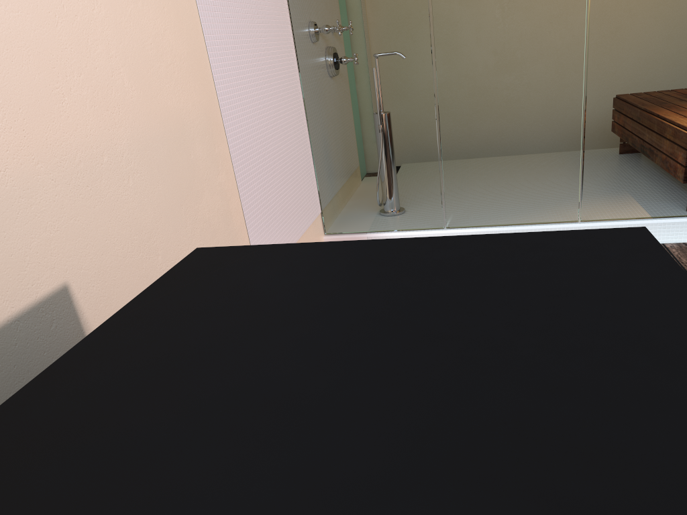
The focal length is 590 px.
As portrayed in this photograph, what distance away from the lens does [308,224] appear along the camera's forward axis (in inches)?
119

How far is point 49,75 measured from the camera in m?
1.24

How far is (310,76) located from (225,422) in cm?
267

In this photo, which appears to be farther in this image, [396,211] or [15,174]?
[396,211]

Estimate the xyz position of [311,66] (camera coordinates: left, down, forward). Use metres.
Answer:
(0.16, -1.08, 2.97)

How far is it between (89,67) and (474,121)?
2.01 meters

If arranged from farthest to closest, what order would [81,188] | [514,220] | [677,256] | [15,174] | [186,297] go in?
[514,220], [677,256], [81,188], [15,174], [186,297]

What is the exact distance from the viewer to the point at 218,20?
2.08m

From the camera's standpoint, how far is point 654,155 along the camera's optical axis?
284 centimetres

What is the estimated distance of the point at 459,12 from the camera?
2754 millimetres

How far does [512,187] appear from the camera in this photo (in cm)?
303

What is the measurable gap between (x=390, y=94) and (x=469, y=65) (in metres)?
0.40

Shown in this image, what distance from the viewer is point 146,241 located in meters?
1.56

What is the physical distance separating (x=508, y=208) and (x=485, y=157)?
30 centimetres

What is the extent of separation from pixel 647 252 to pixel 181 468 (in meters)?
0.71

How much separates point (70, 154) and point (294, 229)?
155cm

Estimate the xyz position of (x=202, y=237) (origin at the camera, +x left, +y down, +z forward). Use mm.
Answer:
(445, -137, 1873)

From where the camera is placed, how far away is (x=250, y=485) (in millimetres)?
505

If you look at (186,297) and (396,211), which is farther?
(396,211)

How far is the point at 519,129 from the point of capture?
291 centimetres

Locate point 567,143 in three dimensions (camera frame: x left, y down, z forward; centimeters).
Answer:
(-109, -67, 289)

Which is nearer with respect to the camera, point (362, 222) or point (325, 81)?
point (325, 81)

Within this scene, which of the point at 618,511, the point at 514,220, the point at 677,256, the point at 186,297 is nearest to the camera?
the point at 618,511
